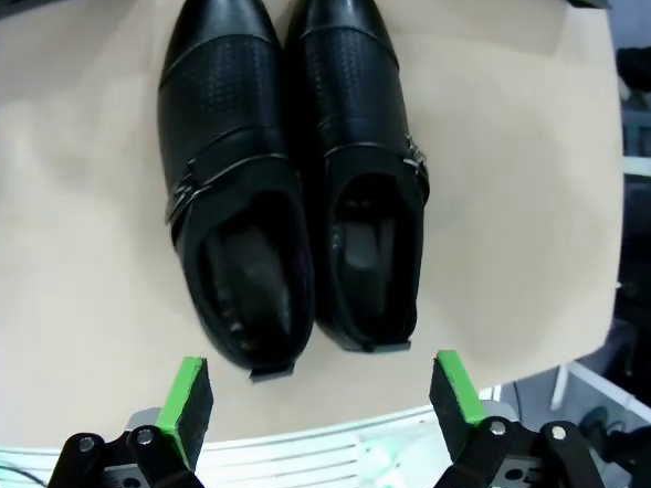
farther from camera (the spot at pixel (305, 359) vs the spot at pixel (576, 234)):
the spot at pixel (576, 234)
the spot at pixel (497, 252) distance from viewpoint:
34.9 centimetres
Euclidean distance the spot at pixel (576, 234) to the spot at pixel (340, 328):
30.8 centimetres
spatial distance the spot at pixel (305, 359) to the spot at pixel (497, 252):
19.9 centimetres
